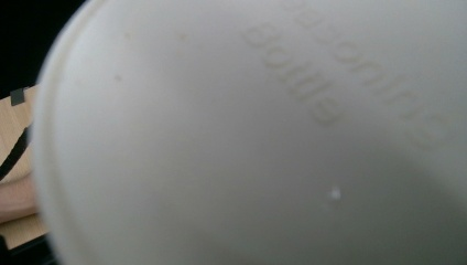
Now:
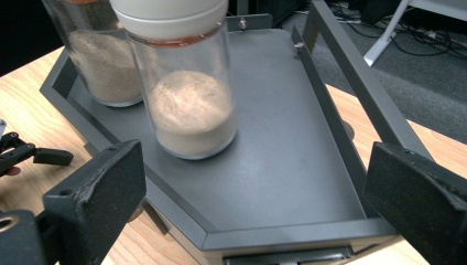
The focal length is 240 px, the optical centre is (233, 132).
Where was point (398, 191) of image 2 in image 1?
on the gripper
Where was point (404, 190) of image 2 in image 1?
on the gripper
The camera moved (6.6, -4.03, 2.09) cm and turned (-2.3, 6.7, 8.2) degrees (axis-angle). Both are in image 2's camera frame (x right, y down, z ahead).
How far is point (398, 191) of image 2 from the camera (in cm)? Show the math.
Match in image 1: it moves with the camera, so can't triangulate
Depth by eye ≈ 7.7 cm
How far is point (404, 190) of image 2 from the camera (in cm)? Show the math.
Match in image 1: it moves with the camera, so can't triangulate
Depth by eye ≈ 7.4 cm
